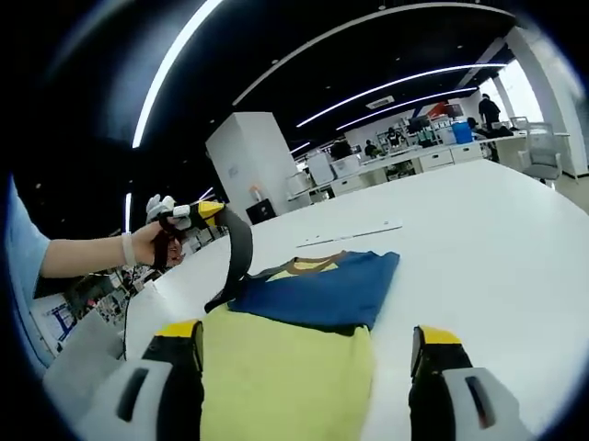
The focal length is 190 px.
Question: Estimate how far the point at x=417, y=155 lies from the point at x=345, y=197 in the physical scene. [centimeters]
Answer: 153.6 centimeters.

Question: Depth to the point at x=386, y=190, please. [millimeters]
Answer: 742 millimeters.

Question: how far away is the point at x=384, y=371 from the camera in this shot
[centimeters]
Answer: 12.7 centimeters.

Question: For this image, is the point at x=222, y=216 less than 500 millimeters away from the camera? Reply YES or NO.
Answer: YES.

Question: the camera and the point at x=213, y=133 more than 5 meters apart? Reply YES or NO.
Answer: NO.

